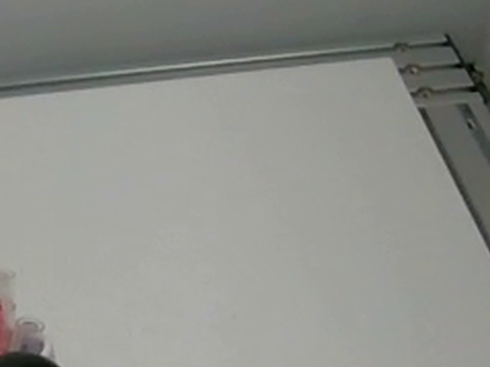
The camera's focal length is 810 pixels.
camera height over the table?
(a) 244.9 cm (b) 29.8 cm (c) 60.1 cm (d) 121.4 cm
(b) 29.8 cm
